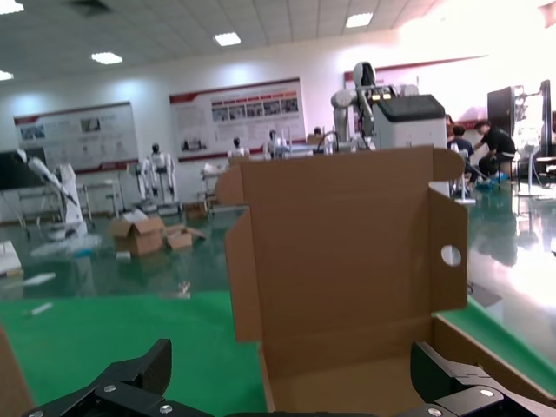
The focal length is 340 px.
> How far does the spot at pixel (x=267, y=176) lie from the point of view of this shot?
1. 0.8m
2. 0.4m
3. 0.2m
2
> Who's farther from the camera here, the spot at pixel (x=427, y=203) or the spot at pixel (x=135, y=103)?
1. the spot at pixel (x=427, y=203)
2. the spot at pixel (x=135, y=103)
2
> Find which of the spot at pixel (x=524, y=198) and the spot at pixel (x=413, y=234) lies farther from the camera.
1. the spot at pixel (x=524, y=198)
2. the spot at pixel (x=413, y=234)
1
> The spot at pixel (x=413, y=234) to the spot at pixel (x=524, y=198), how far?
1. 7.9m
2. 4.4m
2
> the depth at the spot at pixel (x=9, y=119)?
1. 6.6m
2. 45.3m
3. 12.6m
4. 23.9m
1
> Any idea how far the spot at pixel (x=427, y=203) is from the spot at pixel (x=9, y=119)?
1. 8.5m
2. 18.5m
1
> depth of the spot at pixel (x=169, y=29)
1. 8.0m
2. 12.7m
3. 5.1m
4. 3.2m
3
